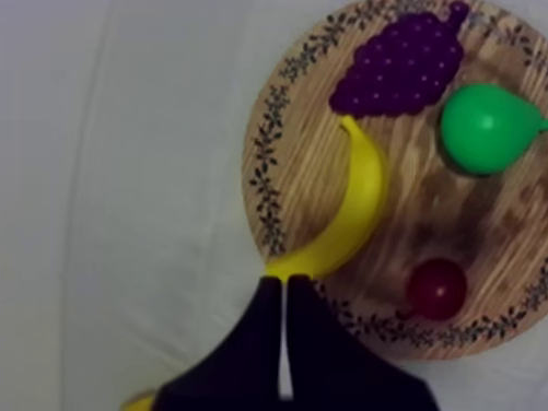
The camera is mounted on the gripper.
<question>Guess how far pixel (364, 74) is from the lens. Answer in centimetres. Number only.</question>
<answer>32</answer>
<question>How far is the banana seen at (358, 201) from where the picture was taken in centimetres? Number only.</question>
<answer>34</answer>
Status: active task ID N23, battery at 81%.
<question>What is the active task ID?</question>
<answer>N23</answer>
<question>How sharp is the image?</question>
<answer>Slightly blurry and soft.</answer>
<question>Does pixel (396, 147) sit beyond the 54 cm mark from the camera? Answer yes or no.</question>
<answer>No</answer>
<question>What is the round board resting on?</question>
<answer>It is resting on a pale, whitish surface.</answer>
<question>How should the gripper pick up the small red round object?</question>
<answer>Grip it gently around its sides so it doesn't roll.</answer>
